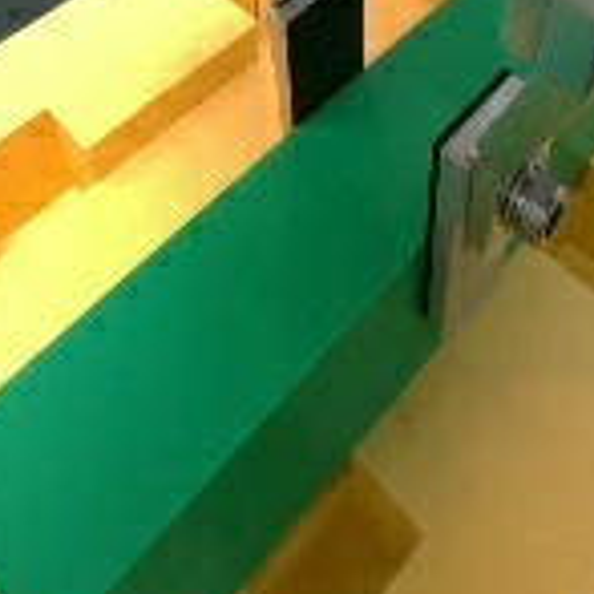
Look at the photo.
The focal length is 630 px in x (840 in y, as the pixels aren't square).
**Could you work out the distance between the point at 519,123 and the point at 523,345? Measure in cm. Just the number.**
5.8

**Could you work out the distance between the point at 474,228 and the point at 381,503? Measure in cm. Just the number.**
5.5

**Could you work out the distance between the point at 256,204 and the point at 236,159? Measure in cm. Just the number.**
8.3

**What depth does the camera see the point at 236,159 at? Measure in cm. Just the number.**
20.9

**So how far away from us is the point at 523,345 in this picture? Measure in cm. Just the number.**
15.2

**Give me the depth of the point at 474,228. Measure in cm. Just the number.**
11.1

**Camera distance of the point at 256,204? Measure in cm. Just the number.**
12.9

